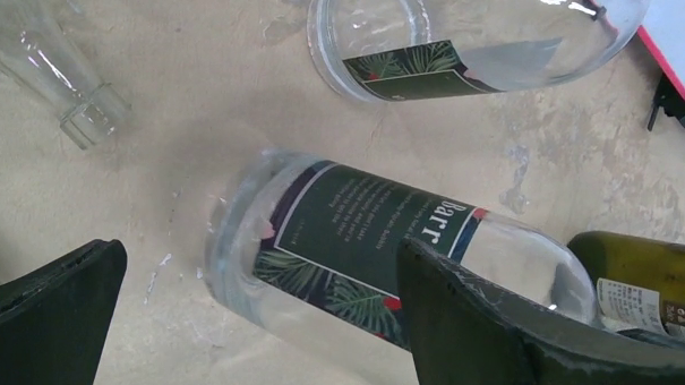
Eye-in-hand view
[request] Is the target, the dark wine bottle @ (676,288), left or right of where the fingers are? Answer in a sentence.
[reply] Relative to the end effector, the dark wine bottle @ (676,288) falls on the right.
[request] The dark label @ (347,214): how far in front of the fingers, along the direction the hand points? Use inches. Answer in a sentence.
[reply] Along where the gripper points, the separation between its tips and the dark label @ (347,214) is 2.0in.
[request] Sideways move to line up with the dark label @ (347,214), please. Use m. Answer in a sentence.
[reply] Lining my fingers up with the dark label @ (347,214) takes a sideways move of 0.037m to the right.
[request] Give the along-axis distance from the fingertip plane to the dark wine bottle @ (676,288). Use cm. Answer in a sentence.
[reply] Along the tool axis, the dark wine bottle @ (676,288) sits beyond the tool tip by 9.1cm.
